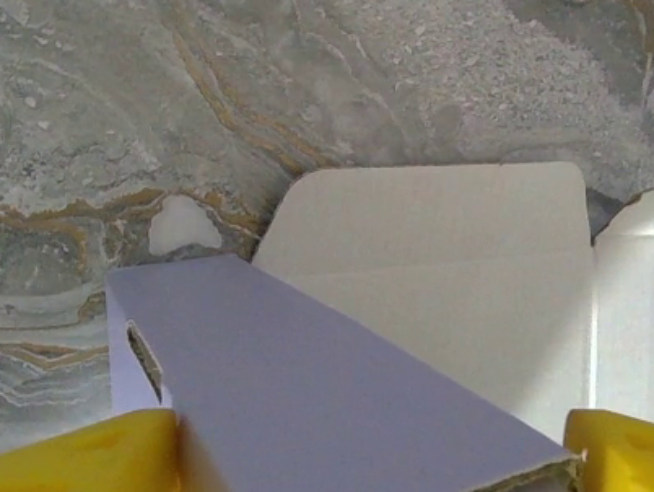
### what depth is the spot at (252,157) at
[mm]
~200 millimetres

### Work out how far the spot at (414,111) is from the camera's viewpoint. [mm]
~216 millimetres

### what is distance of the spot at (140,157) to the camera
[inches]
~7.4 inches

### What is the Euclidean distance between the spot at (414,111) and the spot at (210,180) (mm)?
~73 millimetres

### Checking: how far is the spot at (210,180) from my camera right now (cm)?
~19.7 centimetres

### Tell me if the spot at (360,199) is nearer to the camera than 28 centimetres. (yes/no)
yes

